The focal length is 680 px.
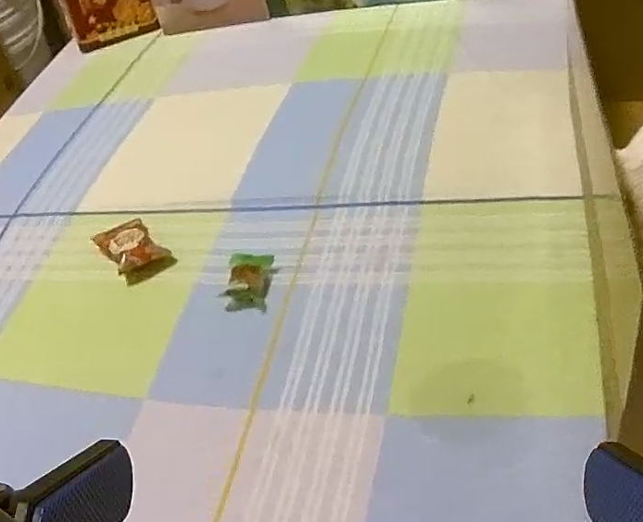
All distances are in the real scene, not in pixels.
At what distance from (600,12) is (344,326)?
0.976 ft

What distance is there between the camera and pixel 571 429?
12.87 inches

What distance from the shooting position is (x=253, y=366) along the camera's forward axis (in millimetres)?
405

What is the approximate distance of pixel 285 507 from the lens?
33.1 centimetres

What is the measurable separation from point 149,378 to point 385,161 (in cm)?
23.7

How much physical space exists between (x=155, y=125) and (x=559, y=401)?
45.8 cm

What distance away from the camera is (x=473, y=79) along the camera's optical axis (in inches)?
22.88

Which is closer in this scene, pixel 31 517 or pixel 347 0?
pixel 31 517

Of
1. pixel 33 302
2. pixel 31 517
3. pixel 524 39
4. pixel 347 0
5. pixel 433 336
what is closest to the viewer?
pixel 31 517

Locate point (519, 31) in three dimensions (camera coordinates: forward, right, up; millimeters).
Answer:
(624, 188, 222)

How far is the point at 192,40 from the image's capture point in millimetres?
760

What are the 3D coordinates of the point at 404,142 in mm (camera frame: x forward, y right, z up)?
(534, 64, 93)

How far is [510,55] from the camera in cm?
59.6

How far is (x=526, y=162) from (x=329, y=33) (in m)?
0.303

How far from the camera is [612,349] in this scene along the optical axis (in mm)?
294

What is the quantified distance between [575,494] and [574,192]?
227mm

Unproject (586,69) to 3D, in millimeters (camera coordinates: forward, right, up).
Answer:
(334, 136, 100)

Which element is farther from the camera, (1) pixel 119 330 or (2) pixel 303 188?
(2) pixel 303 188

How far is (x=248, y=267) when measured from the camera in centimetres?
44.8

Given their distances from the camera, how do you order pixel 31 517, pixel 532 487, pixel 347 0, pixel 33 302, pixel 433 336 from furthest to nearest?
pixel 347 0
pixel 33 302
pixel 433 336
pixel 532 487
pixel 31 517

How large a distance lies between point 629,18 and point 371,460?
365 mm

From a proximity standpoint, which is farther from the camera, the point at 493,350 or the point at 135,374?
the point at 135,374

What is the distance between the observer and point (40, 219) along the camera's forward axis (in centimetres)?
57.3
